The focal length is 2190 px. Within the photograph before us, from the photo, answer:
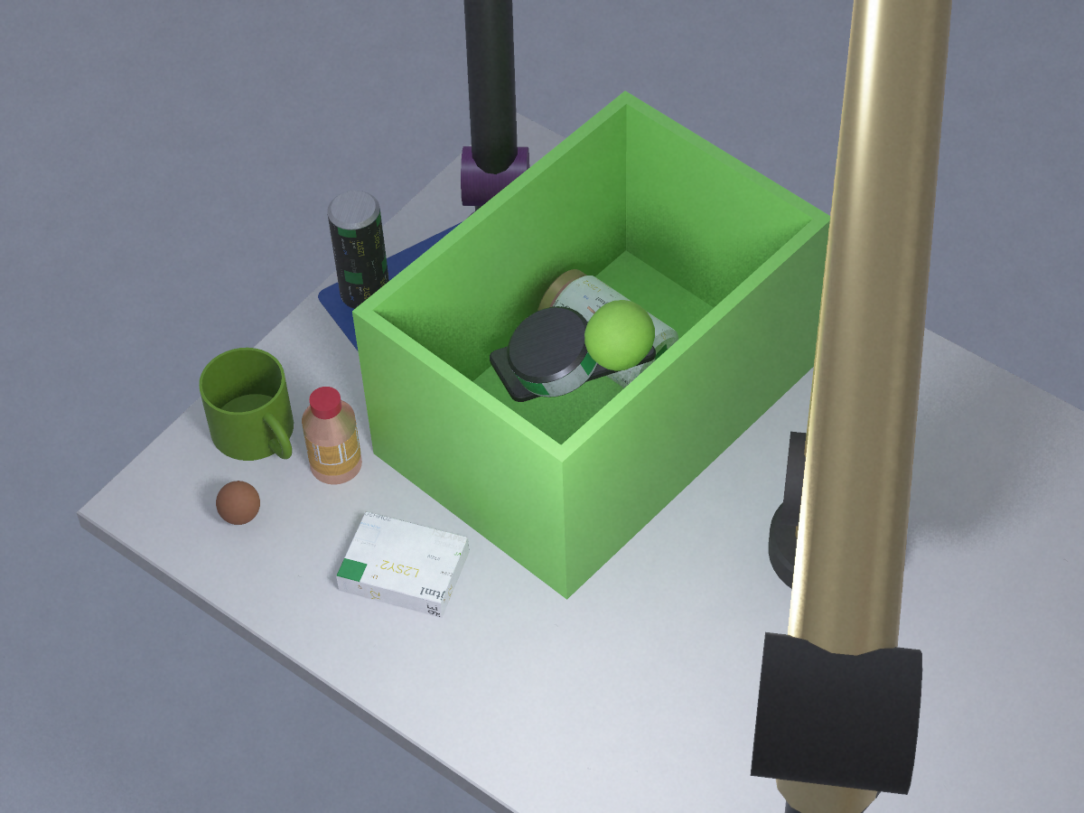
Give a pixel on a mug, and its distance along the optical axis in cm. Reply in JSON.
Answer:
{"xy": [247, 405], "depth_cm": 222.0}

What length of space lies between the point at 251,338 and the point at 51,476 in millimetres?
351

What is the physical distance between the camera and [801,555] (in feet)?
4.428

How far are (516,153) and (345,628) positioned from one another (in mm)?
518

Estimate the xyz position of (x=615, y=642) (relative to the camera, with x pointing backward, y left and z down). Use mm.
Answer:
(-2041, -69, 220)

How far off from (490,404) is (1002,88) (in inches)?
68.27

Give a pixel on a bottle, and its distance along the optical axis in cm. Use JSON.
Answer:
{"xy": [331, 437], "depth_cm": 210.3}

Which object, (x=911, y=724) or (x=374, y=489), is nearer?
(x=911, y=724)

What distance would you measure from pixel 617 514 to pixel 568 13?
166.9 centimetres

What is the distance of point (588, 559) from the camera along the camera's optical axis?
81.05 inches

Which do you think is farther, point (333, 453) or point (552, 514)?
point (333, 453)

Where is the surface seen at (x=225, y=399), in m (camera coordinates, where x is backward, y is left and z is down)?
(-2.216, 0.320, -0.007)

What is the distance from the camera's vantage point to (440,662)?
203.3cm

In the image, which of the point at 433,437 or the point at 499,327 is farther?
the point at 499,327

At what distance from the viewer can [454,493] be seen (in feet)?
6.898

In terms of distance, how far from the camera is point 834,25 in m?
3.513

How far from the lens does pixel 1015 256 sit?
3.204 meters

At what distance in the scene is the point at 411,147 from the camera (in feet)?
11.069

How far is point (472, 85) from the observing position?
7.075 ft
